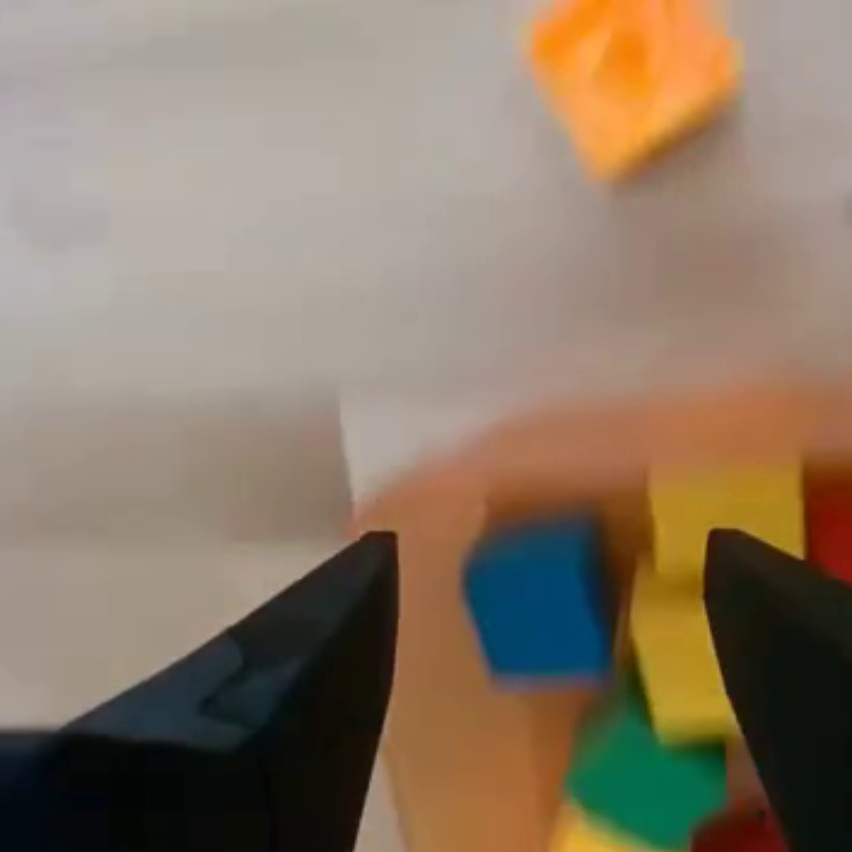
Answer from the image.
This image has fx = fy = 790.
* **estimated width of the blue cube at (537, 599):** 1.3 inches
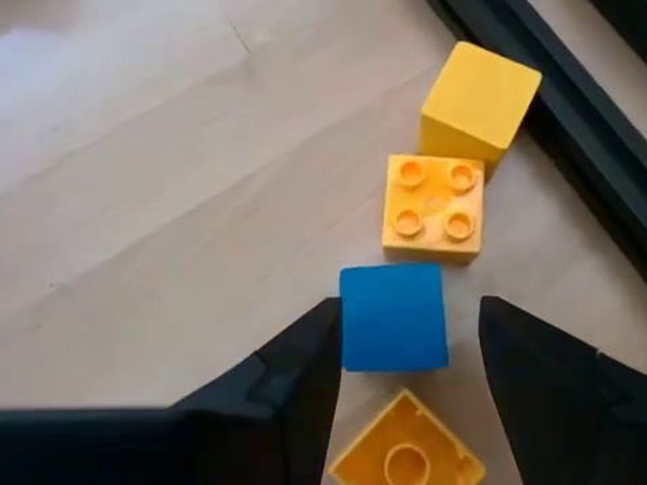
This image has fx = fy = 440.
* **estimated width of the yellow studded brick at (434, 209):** 1.3 inches
